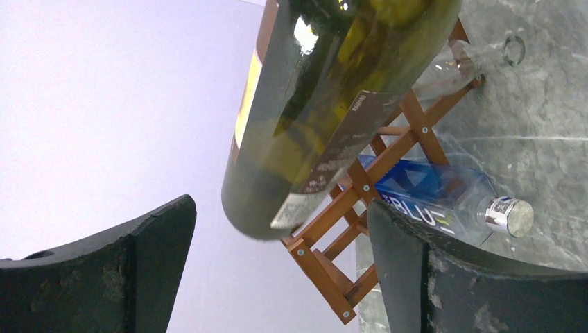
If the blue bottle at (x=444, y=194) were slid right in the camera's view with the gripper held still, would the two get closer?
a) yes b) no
b

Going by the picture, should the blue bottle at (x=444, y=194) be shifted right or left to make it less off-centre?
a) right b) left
b

